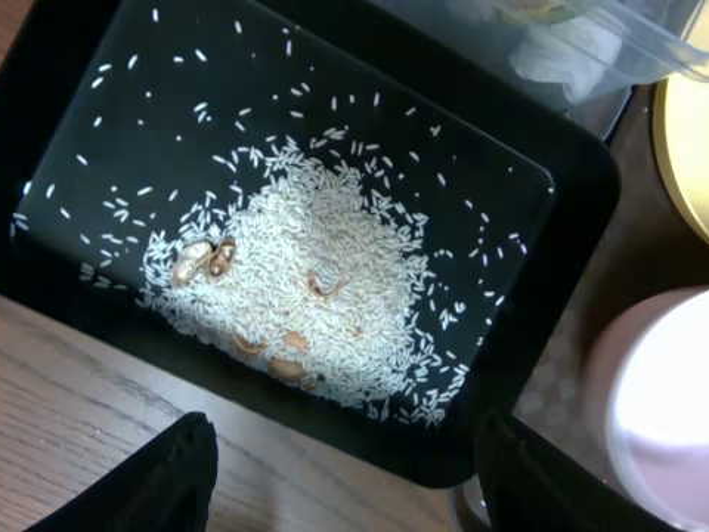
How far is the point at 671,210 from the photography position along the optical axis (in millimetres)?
279

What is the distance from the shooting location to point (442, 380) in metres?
0.267

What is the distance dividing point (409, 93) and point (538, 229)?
0.103 m

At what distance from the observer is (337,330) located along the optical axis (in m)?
0.252

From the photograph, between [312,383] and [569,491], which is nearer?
[569,491]

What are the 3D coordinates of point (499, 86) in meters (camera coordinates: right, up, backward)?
(0.068, 0.084, -0.226)

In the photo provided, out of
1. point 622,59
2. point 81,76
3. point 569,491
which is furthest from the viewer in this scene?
point 81,76

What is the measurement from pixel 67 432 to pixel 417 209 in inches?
8.57

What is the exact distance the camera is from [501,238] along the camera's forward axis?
0.874 feet

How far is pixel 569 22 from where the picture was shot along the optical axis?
203mm

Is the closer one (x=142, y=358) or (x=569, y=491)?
(x=569, y=491)

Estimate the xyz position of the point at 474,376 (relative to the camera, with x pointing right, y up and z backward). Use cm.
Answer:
(6.6, -6.1, -26.7)

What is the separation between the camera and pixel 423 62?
0.762 feet

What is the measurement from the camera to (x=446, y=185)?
260 millimetres

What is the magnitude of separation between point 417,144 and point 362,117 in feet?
0.106

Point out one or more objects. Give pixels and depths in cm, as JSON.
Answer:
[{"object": "shallow black tray", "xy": [42, 133], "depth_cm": 22.6}]

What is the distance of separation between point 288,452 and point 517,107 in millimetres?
214

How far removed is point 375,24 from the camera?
222mm
